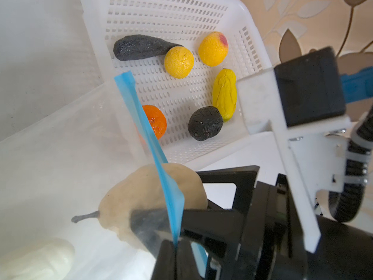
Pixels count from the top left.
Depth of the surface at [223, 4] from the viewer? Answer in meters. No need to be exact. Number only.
0.40

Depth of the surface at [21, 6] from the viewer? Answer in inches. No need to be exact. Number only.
11

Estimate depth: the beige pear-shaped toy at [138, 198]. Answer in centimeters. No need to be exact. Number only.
14

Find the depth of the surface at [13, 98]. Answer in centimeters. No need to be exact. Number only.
25

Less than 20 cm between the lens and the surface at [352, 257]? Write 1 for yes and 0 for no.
1

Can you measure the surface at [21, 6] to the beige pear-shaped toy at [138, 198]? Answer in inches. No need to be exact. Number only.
13

